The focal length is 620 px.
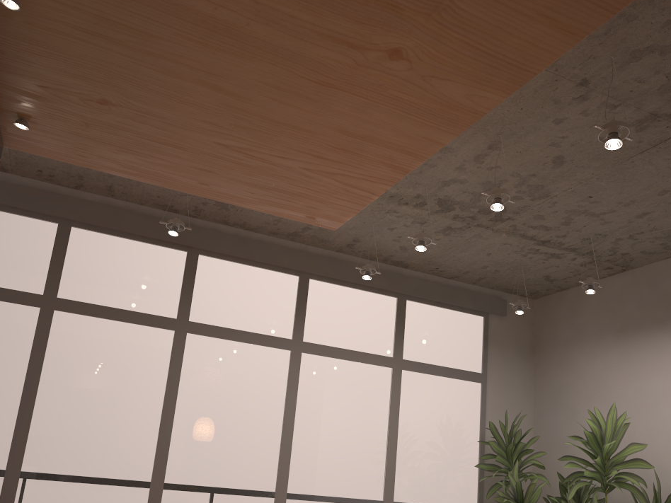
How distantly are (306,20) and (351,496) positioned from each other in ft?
14.5

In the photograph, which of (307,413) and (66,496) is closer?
(66,496)

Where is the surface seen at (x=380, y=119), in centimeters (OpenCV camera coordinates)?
(16, -47, 230)

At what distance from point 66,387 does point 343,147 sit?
327 centimetres

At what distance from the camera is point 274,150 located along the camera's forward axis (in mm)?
2584

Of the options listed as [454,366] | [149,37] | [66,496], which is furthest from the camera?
[454,366]

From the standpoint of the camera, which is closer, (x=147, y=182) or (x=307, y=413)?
(x=147, y=182)

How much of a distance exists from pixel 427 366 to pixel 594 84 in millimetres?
3333

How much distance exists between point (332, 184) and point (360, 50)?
3.01 ft

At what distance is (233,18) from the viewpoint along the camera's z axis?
188 cm

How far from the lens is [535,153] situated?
3937 millimetres

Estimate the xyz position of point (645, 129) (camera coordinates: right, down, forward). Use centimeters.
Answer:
(173, -68, 360)

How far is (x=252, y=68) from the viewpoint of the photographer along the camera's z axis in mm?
2093

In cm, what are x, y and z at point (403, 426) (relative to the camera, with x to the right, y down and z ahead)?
(63, 163, 567)

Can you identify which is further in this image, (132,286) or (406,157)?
(132,286)

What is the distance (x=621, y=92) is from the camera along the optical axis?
3310 mm

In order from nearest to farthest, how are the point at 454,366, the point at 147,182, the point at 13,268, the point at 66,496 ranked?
the point at 147,182 < the point at 66,496 < the point at 13,268 < the point at 454,366

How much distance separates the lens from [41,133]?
2628mm

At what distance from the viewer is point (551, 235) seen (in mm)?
5088

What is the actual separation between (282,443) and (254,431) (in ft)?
0.89

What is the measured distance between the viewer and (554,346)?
628 cm

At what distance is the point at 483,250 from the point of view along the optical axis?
554cm

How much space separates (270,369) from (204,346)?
60cm
